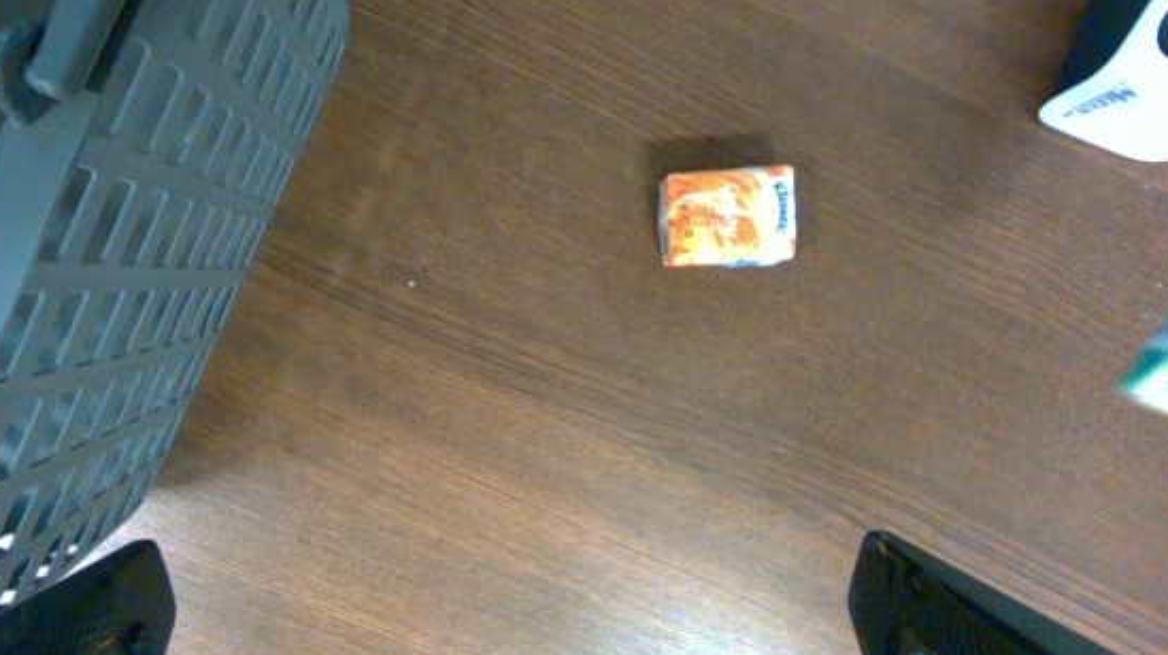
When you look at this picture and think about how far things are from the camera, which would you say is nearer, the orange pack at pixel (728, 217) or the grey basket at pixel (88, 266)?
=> The grey basket is closer to the camera.
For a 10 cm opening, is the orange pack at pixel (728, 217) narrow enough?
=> yes
